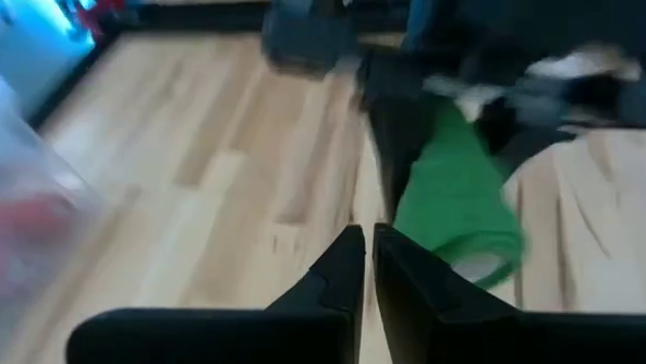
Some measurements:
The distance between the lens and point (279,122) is 42.1 cm.
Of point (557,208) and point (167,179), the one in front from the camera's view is point (557,208).
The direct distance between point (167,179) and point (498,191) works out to 35.2 cm.
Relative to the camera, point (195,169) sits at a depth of 39.7 cm.
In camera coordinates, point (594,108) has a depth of 15.4 cm.
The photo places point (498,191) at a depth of 14.0 cm.
